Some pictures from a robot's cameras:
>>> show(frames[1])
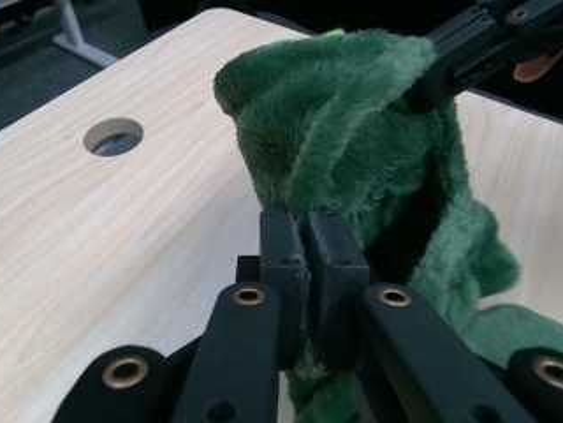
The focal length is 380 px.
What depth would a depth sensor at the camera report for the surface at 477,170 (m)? Maybe 0.324 m.
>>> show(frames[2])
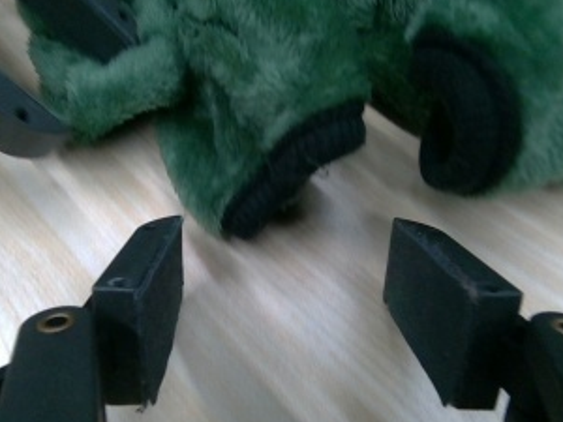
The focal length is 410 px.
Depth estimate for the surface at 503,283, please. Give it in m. Its depth is about 0.068 m.
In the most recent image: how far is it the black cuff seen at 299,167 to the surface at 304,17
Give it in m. Straight line: 0.034 m.
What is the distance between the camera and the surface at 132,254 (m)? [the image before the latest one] Around 0.251 m.
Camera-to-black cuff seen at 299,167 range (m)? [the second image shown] Approximately 0.099 m.
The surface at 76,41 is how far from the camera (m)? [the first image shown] Estimated at 1.557 m.
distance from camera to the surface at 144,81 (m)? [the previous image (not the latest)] Roughly 0.372 m from the viewpoint.
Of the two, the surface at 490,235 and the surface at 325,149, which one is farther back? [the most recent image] The surface at 490,235 is the more distant one.
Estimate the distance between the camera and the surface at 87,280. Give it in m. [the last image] Somewhere near 0.109 m.
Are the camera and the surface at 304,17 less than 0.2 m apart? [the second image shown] Yep.
